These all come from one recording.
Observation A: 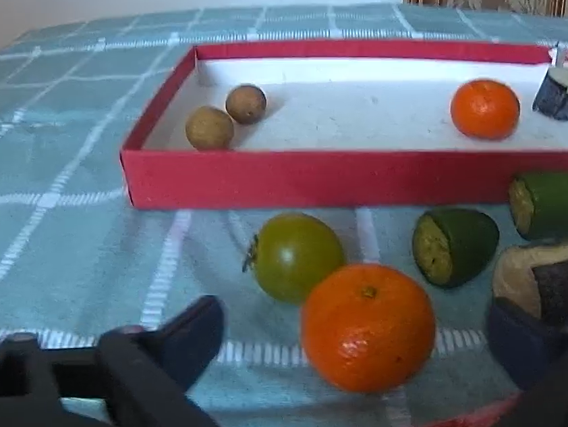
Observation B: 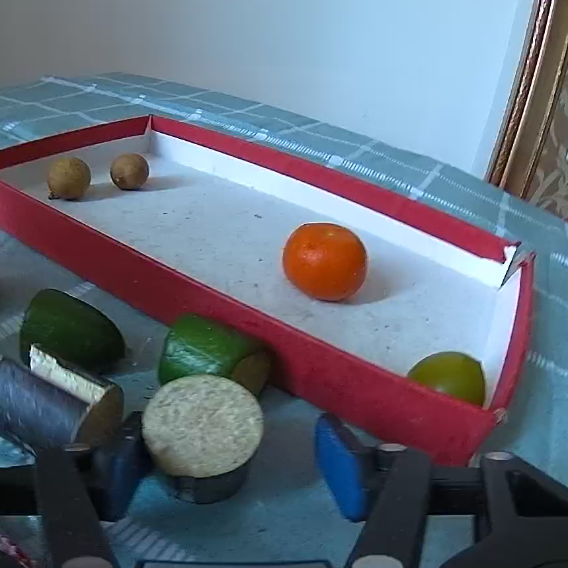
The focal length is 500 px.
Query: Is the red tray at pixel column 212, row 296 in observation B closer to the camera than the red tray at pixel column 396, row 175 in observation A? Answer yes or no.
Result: yes
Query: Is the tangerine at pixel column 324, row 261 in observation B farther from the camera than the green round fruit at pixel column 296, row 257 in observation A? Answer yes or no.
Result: yes
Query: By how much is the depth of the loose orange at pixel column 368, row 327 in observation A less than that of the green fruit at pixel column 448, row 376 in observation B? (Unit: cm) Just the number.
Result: 3.2
